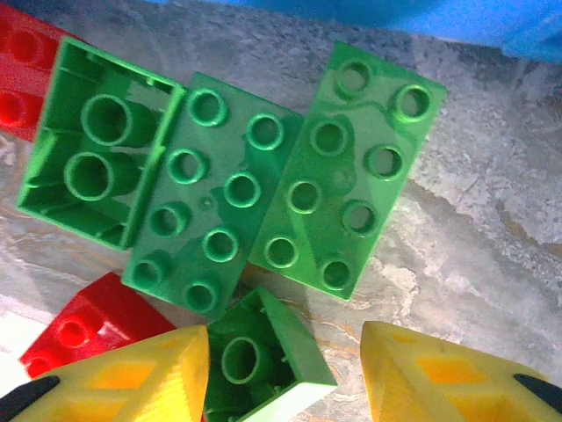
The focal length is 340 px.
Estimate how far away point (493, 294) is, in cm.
11.5
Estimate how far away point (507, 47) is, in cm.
8.1
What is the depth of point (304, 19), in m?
0.104
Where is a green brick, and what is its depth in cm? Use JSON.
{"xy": [108, 112], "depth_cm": 9.4}
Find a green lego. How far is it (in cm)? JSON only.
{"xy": [371, 114], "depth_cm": 8.8}
